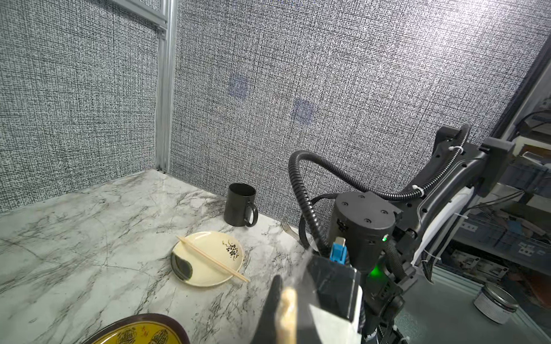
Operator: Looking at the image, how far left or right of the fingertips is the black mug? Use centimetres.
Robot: It comes to 11.4cm left.
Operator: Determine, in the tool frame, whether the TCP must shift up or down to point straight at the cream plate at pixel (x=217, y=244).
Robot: It's down.
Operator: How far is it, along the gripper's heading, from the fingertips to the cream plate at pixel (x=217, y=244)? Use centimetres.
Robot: Something like 27.8cm.
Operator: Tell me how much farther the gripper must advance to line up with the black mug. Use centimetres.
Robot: 37.4cm ahead.
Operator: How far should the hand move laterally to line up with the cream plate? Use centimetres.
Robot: 15.4cm left or so.
